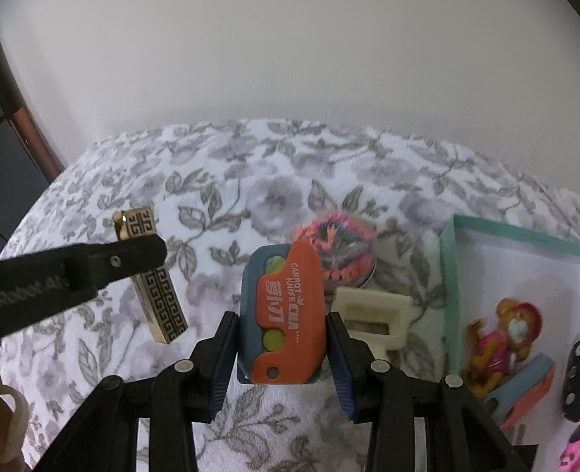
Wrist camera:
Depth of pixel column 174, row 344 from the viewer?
The scene depth at pixel column 174, row 344 is 17.8 centimetres.
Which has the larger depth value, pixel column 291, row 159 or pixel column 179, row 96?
Of the two, pixel column 291, row 159 and pixel column 179, row 96, the farther is pixel column 179, row 96.
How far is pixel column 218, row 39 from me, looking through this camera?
The estimated depth of pixel column 218, row 39 from the camera is 32.4 centimetres.
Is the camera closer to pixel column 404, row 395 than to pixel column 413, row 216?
yes
